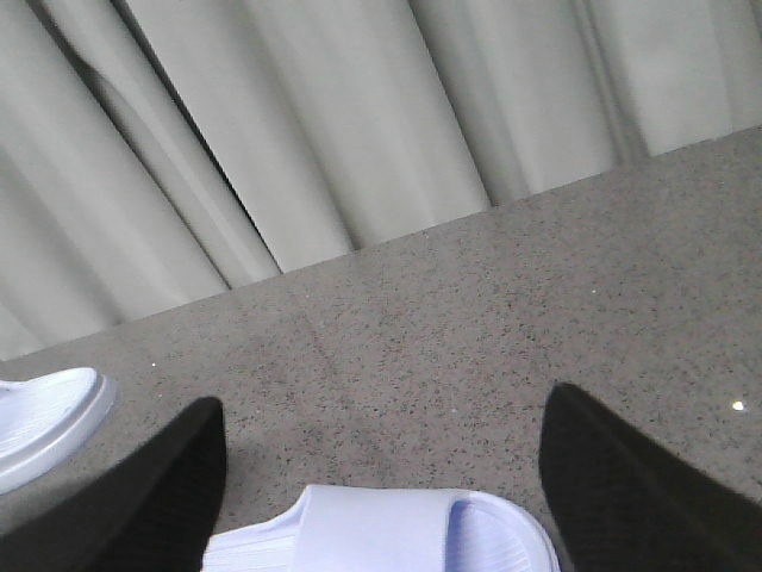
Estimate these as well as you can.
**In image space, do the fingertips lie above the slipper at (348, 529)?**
Yes.

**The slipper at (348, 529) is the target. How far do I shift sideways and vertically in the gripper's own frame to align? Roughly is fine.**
Left 1 in, down 6 in.

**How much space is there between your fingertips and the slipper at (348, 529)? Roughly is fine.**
8 in.

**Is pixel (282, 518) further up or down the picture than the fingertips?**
Down.

